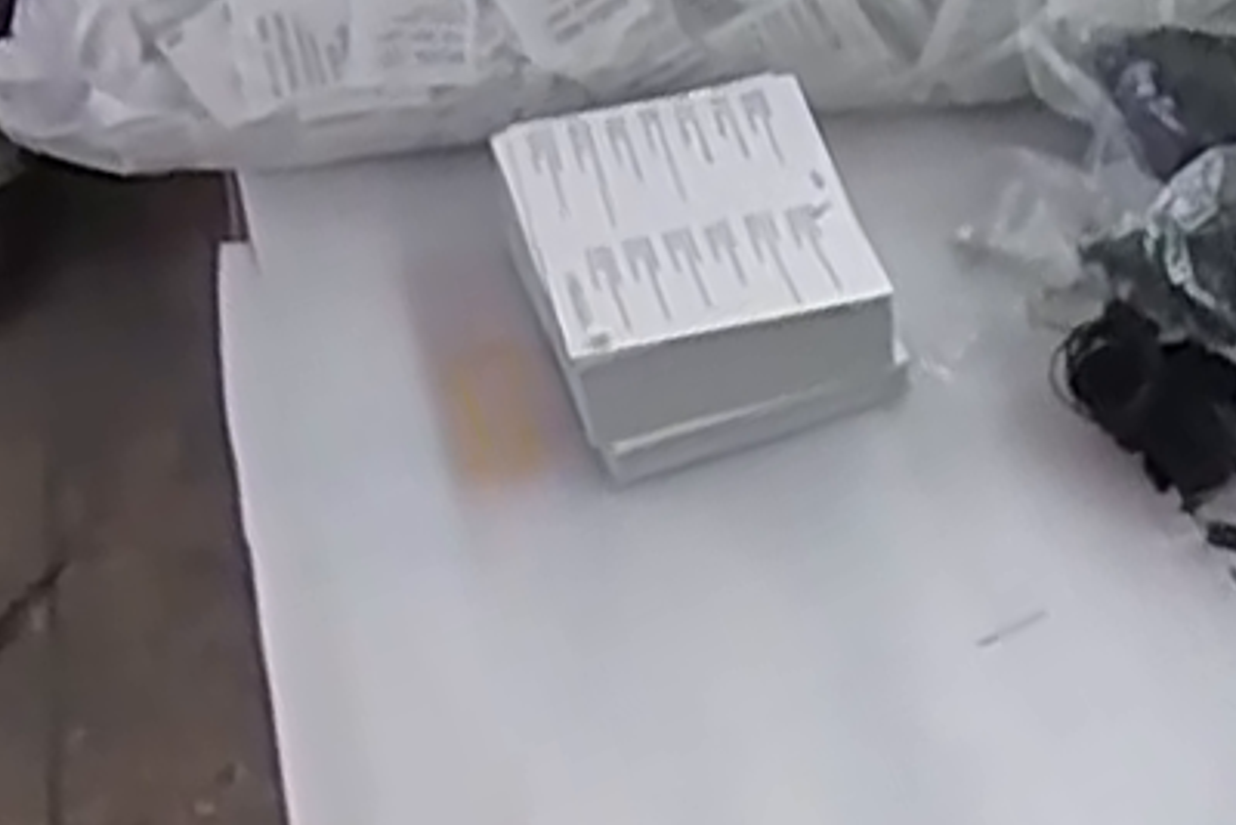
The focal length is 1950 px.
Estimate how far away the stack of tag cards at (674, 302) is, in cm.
57.0
